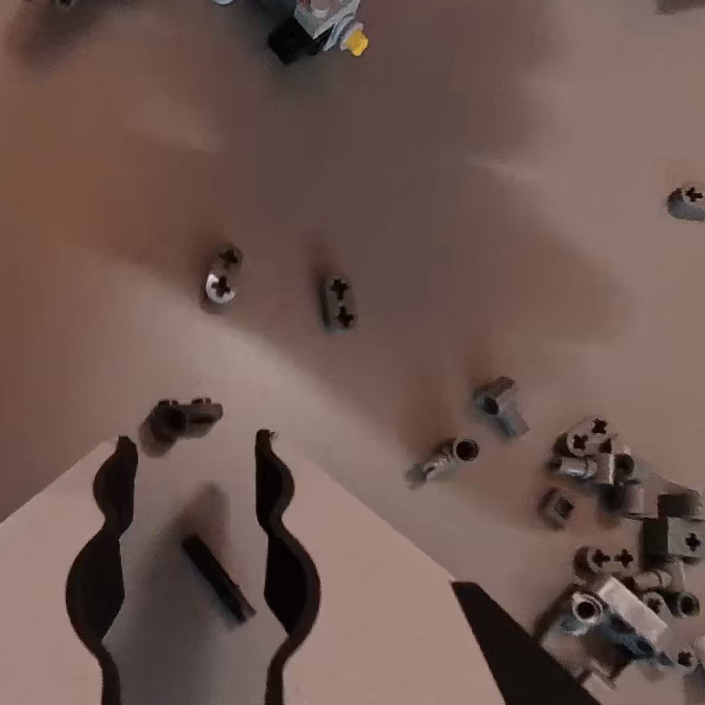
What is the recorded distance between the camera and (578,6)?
252mm

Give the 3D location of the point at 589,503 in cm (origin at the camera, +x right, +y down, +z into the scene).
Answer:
(6.2, 4.4, 20.5)

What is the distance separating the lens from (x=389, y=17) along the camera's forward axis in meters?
0.22

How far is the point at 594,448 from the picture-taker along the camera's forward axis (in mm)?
205

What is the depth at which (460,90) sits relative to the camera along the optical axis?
0.23 meters

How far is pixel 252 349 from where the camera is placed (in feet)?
0.59

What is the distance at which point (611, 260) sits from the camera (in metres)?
0.23

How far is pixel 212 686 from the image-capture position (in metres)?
0.15

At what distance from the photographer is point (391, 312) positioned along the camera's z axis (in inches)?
7.78

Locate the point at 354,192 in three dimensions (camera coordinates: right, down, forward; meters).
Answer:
(-0.003, -0.039, 0.203)

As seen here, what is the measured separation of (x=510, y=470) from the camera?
0.20 meters
